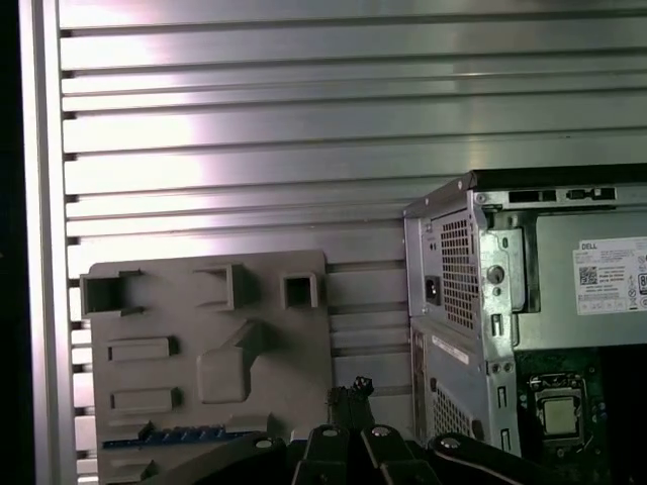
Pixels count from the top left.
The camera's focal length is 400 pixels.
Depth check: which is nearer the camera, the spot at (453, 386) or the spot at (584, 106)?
the spot at (453, 386)
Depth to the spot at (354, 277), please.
37.8 centimetres
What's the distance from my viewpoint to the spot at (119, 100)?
37.7 centimetres
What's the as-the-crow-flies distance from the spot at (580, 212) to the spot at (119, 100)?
39.1 centimetres
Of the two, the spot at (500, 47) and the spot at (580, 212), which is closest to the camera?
the spot at (580, 212)
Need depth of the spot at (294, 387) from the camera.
36.8 centimetres
